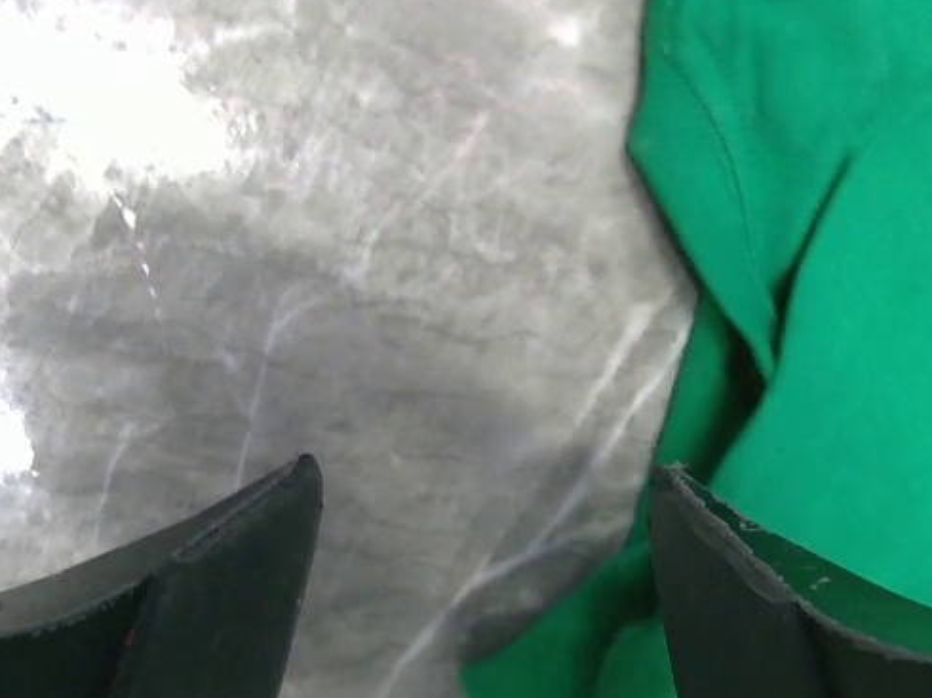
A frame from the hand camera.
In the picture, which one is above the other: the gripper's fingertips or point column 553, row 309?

point column 553, row 309

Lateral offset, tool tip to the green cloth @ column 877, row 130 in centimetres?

10.2 to the right

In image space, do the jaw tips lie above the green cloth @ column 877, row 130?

no

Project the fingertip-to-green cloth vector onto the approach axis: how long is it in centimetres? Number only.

9.8

